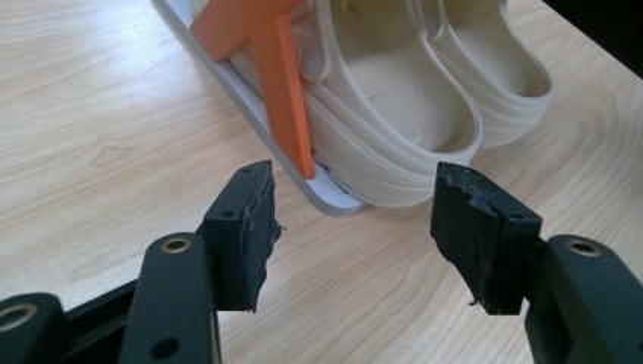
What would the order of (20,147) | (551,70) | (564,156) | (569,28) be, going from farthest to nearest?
(569,28) > (551,70) > (564,156) > (20,147)

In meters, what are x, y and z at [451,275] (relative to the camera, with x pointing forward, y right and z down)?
(0.208, 0.082, 0.059)

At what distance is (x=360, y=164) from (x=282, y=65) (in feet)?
0.214

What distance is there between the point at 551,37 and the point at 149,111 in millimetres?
492

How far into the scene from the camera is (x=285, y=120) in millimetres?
188

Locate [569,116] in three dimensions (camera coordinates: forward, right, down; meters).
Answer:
(0.344, 0.261, -0.070)

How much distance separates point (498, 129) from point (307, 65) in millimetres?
142

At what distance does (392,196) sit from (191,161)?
12.0 centimetres

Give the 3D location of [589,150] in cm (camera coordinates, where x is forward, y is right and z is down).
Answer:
(32.1, 26.3, -3.1)

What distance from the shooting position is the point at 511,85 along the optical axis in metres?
0.256

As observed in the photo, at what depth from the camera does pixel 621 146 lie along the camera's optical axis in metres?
0.341

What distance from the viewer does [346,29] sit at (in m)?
0.237

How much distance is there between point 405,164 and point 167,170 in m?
0.134

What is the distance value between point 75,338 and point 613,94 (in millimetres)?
537

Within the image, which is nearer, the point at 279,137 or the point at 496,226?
the point at 496,226

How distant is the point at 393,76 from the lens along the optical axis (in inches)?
8.53

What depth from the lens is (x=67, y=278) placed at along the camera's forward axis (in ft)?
0.491

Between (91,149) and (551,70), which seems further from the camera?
(551,70)

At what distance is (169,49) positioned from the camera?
0.237 metres

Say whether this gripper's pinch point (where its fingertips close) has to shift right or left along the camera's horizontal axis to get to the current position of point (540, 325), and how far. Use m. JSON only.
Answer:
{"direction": "right", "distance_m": 0.035}

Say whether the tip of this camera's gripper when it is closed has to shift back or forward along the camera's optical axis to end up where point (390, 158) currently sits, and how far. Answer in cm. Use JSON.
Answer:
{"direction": "forward", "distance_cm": 5.8}

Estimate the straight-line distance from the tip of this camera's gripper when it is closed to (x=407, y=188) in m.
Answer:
0.077

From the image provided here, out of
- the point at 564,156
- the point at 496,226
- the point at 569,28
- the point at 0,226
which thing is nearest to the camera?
the point at 496,226

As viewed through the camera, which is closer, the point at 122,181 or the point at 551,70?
the point at 122,181

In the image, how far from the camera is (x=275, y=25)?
0.513ft

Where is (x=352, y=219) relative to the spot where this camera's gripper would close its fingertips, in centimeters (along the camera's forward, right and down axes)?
(9.6, 1.0, 2.1)

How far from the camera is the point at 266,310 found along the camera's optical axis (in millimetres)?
167
